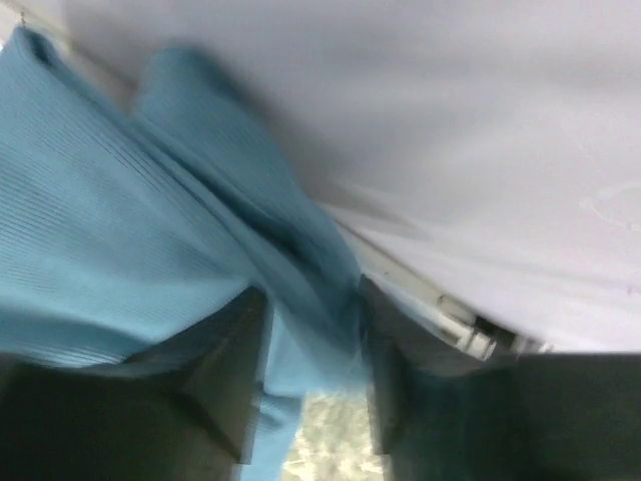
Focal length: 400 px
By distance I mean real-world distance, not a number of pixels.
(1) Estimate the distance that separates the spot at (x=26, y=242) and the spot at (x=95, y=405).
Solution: My estimate is 11.4 centimeters.
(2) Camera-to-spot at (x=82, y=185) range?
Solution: About 13.2 centimeters from the camera.
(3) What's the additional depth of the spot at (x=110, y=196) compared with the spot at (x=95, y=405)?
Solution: Roughly 8.4 centimeters farther from the camera.
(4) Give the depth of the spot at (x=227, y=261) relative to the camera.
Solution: It's about 13.4 centimeters away.
